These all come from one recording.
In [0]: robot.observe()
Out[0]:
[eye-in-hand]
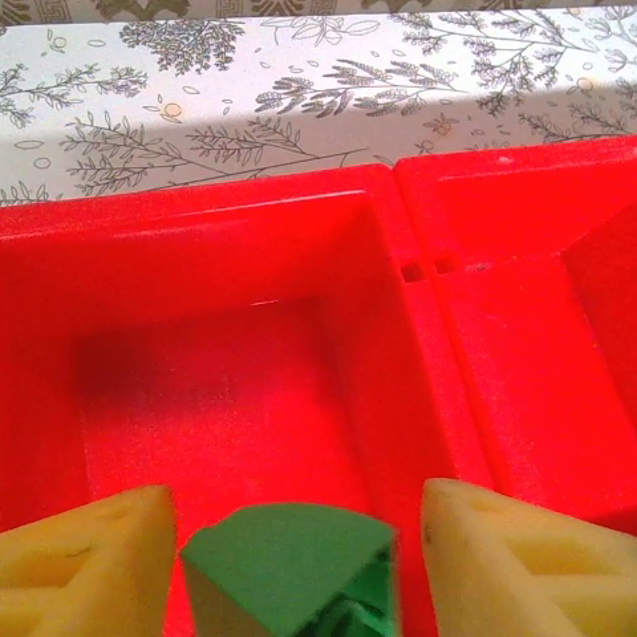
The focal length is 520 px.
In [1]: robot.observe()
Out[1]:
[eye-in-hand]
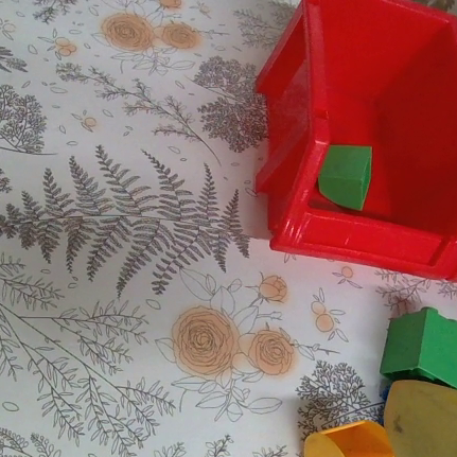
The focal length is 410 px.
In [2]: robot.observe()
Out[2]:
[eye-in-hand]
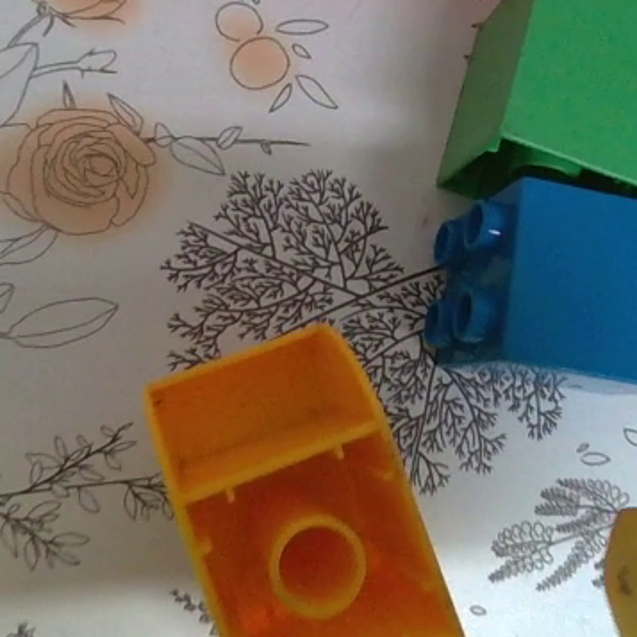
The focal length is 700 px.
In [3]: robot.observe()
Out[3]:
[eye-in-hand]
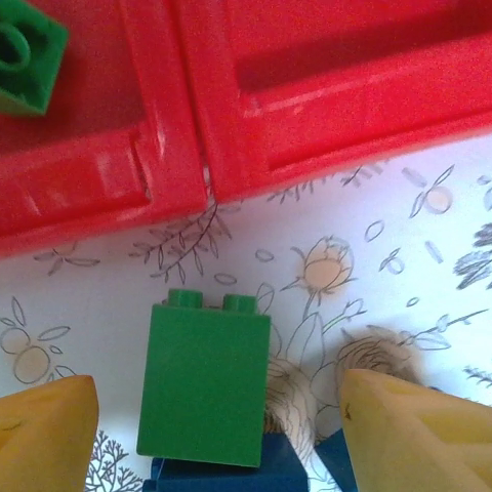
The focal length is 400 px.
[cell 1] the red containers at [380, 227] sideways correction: right by 119 mm
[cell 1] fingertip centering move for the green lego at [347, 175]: right by 114 mm, then up by 0 mm
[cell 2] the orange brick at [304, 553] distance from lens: 100 mm
